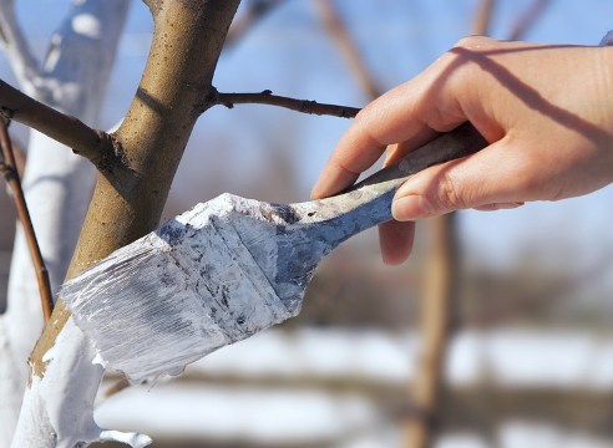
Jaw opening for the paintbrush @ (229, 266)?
Roughly 63 mm.

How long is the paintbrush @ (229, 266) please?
Roughly 199 mm.

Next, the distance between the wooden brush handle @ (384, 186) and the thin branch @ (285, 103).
Roughly 79 mm.

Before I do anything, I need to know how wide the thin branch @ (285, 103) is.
Roughly 5 mm.

